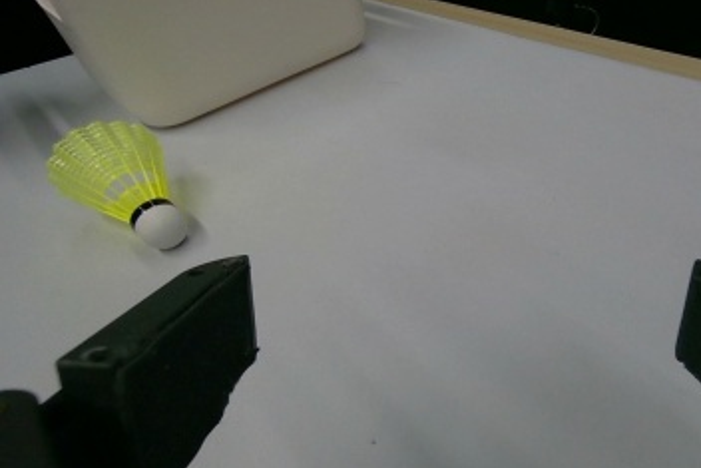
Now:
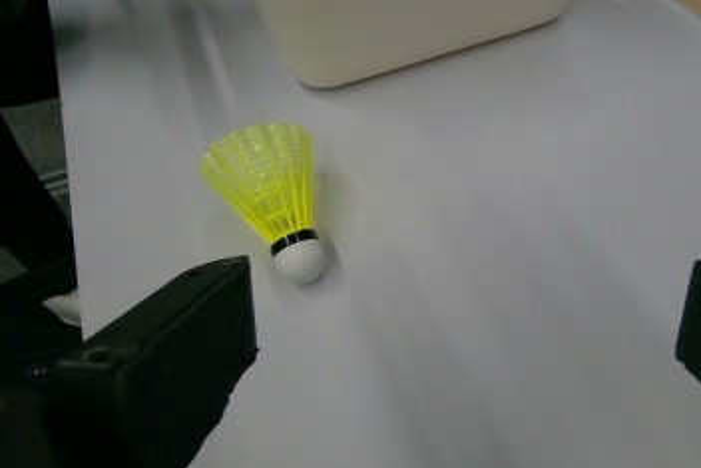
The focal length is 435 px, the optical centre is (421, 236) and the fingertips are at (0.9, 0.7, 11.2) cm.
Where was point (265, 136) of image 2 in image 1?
[107, 131]
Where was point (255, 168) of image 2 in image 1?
[102, 155]
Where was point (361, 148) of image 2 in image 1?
[212, 154]
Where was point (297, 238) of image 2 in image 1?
[151, 204]
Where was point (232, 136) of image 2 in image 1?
[73, 134]
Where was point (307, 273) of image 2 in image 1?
[170, 238]
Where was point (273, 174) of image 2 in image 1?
[120, 158]
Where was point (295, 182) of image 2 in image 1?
[144, 164]
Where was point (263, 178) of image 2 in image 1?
[111, 162]
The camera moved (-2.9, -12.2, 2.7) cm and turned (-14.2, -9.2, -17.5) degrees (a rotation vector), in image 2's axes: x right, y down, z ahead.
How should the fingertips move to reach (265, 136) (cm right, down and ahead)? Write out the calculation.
Match in image 1: (107, 131)
Lens distortion: small
With the camera's turn undone = (107, 131) rotated by (14.2, 9.2, 17.5) degrees = (234, -61)
Disparity in y = -61 - 136 = -197 px
Pixels from centre = -61 - 236 = -297 px
Depth = (focal length * move down - pixels from centre * move ahead) / disparity = (435 * (-12.2) - (-297) * 2.7) / (-197) = (-5307 - (-801.9)) / (-197) = -4505.1 / (-197) = 22.9 cm
Right of the camera = (x - centre x) * depth / focal length = (265 - 421) * 22.9 / 435 = -8.2 cm
Down from the camera = (y - centre y) * depth / focal length = (136 - 236) * 22.9 / 435 = -5.3 cm
Offset = (right, down, depth) - fingertips = (-8.2, -5.3, 22.9) - (0.9, 0.7, 11.2) = (-9.1, -6.0, 11.7) cm
Would the fingertips close on that exact spot? no
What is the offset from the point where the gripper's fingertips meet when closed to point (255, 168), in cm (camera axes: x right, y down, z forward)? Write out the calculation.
Match in image 1: (102, 155)
Lens distortion: small
With the camera's turn undone = (102, 155) rotated by (14.2, 9.2, 17.5) degrees = (226, -35)
Disparity in y = -35 - 168 = -203 px
Pixels from centre = -35 - 236 = -271 px
Depth = (focal length * move down - pixels from centre * move ahead) / disparity = (435 * (-12.2) - (-271) * 2.7) / (-203) = (-5307 - (-731.7)) / (-203) = -4575.3 / (-203) = 22.5 cm
Right of the camera = (x - centre x) * depth / focal length = (255 - 421) * 22.5 / 435 = -8.6 cm
Down from the camera = (y - centre y) * depth / focal length = (168 - 236) * 22.5 / 435 = -3.5 cm
Offset = (right, down, depth) - fingertips = (-8.6, -3.5, 22.5) - (0.9, 0.7, 11.2) = (-9.5, -4.2, 11.3) cm
Would the fingertips close on that exact spot? no
